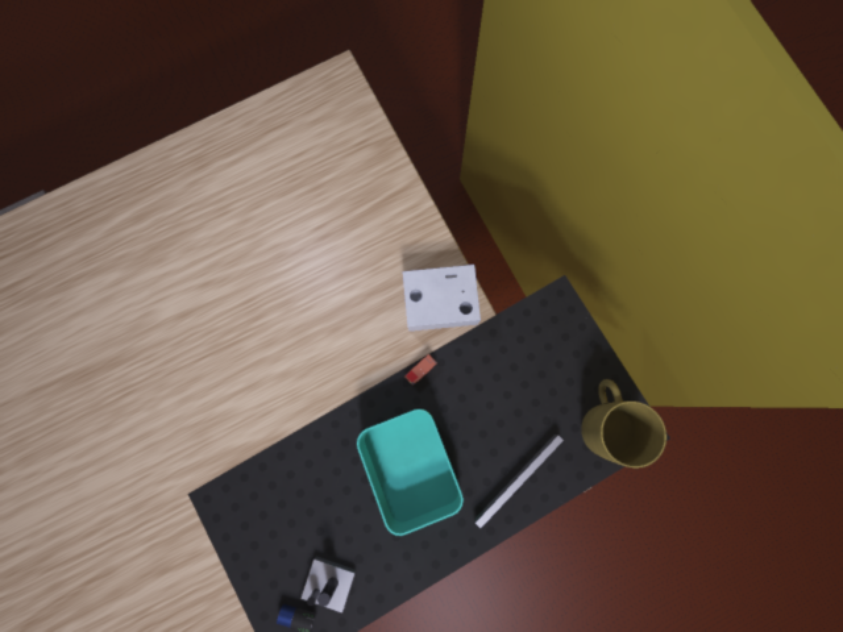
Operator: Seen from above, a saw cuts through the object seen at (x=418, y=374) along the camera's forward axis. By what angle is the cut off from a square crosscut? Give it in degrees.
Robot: 43
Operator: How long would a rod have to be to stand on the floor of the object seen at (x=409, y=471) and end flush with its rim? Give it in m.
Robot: 0.073
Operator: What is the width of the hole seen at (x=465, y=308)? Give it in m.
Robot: 0.020
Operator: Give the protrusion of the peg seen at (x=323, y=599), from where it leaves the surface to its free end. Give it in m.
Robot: 0.068
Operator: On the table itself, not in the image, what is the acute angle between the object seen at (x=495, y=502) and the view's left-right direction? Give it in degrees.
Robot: 45
